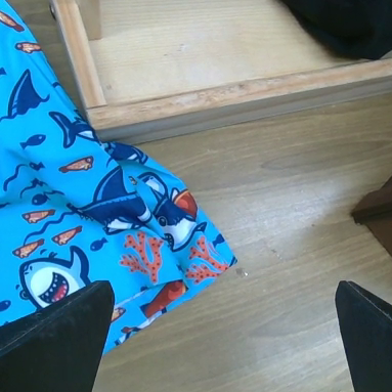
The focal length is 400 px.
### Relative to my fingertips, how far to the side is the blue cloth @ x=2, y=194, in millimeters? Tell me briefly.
The TCP must translate sideways to align with the blue cloth @ x=2, y=194, by 166 millimeters left.

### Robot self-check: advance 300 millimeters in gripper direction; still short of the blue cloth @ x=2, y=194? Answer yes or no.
no

